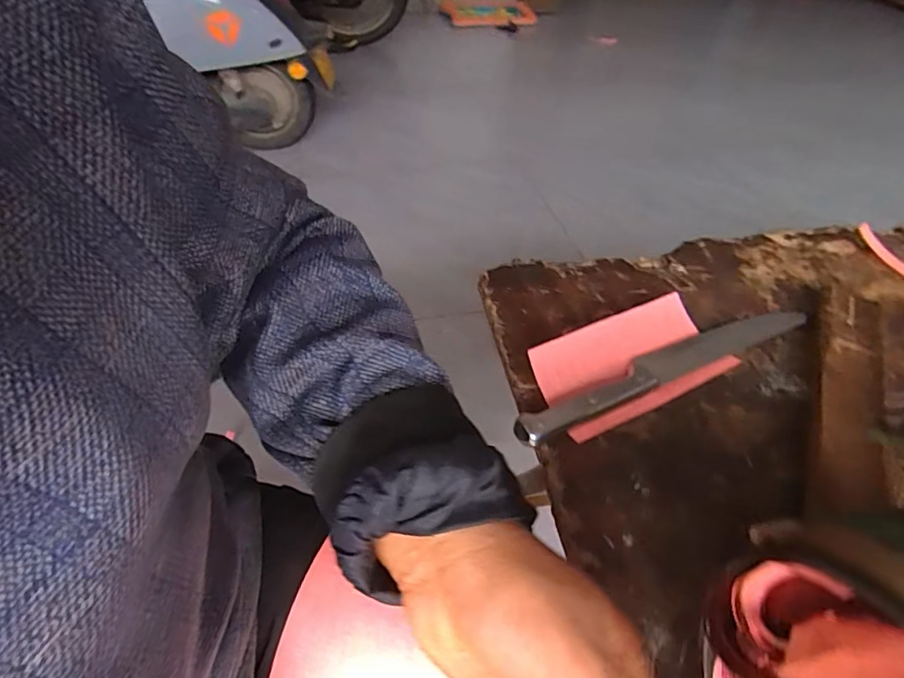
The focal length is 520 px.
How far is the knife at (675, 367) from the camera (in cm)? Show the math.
Edges: (516, 439), (800, 312)
True size across the view: about 24.1 cm
Size in the image = sqrt((800 - 516)^2 + (439 - 312)^2) = 311 px
Depth = focal length * true size / size in the image = 520 * 24.1 / 311 = 40.3 cm
